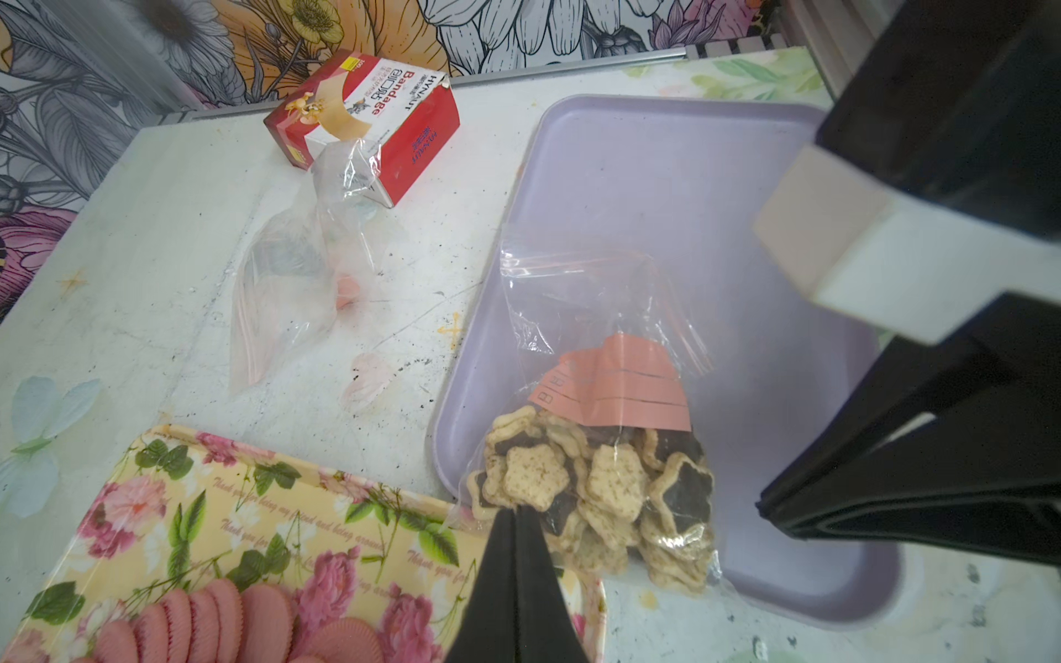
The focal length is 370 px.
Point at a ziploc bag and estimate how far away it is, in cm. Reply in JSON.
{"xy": [591, 447], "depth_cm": 17.0}
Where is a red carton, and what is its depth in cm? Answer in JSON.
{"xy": [384, 102], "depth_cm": 31.0}
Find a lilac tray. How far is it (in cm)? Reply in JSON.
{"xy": [661, 173], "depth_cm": 28.2}
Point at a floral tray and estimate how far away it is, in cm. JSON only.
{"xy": [208, 507], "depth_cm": 22.4}
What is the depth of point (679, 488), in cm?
16.0
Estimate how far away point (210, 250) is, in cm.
32.8
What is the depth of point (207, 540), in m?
0.21
